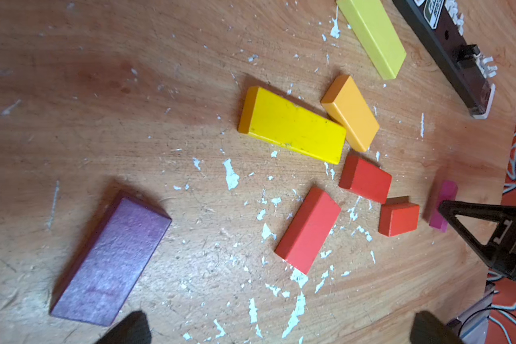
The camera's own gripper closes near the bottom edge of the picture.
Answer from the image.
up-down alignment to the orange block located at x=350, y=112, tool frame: 1 inch up.
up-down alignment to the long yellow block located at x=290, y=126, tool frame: 1 inch up.
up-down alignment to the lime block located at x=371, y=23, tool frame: 4 inches up.
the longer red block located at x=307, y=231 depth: 8 inches.
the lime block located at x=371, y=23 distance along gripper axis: 7 inches.
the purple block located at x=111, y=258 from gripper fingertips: 4 inches.
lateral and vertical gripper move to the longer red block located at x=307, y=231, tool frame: Move the gripper 1 inch right and 2 inches down.
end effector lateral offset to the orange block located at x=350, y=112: 2 inches right.
